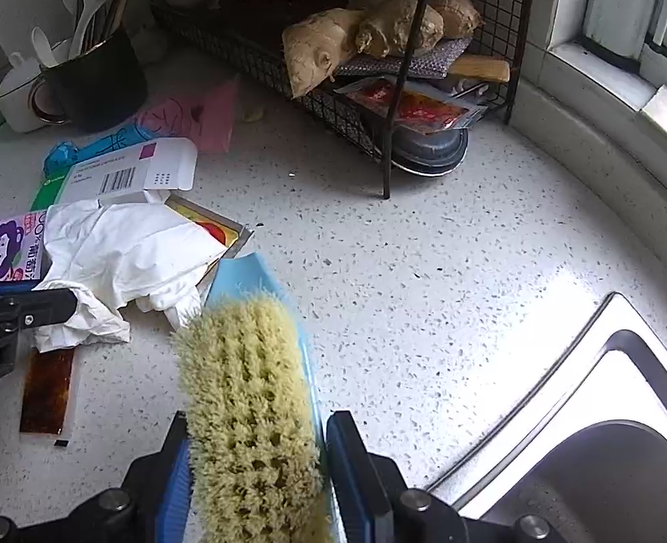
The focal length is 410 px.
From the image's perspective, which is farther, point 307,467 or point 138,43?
point 138,43

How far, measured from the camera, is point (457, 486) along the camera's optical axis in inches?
6.85

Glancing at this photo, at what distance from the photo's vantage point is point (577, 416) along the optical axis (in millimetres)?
192

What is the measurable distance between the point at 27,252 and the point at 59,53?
0.216m

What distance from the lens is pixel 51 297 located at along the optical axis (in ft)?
0.525

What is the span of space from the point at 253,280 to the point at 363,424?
9.8cm

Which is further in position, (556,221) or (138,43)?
(138,43)

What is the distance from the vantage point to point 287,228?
25.4cm

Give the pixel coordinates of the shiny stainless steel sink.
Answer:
(662, 531)

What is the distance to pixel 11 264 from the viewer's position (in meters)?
0.192

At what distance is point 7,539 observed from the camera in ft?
0.142

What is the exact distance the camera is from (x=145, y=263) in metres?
0.206

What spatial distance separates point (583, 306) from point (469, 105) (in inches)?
5.76

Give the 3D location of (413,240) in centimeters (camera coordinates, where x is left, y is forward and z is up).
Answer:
(-4.9, 24.8, 1.9)

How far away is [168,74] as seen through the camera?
376 millimetres

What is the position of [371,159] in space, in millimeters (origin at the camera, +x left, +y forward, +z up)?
(-29, 286, 81)

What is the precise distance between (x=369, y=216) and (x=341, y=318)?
0.074 meters

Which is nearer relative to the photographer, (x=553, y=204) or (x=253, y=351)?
(x=253, y=351)
